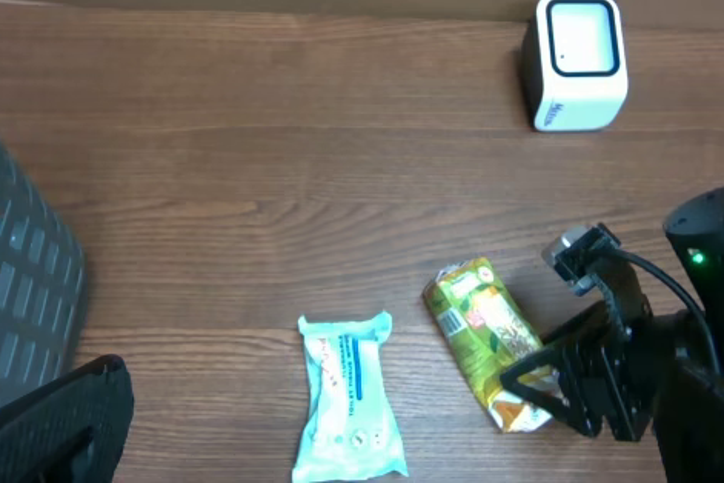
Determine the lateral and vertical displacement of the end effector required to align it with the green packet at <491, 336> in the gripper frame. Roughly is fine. 84 millimeters right, 193 millimeters down
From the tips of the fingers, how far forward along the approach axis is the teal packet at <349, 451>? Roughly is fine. 179 millimeters
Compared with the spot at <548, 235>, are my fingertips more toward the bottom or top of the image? bottom
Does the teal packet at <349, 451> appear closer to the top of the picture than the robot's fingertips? no
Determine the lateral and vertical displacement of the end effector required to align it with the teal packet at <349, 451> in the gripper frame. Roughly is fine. 26 millimeters left, 250 millimeters down
